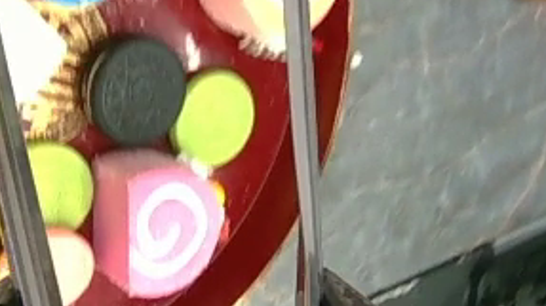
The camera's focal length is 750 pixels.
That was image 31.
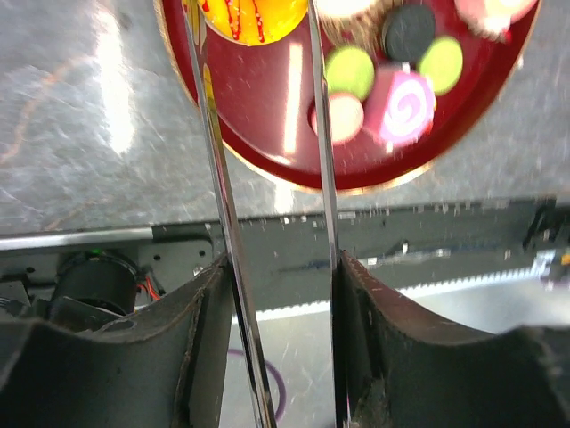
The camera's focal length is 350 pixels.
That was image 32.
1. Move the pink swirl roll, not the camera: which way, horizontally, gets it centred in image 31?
Right.
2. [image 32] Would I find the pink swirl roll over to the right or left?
Right.
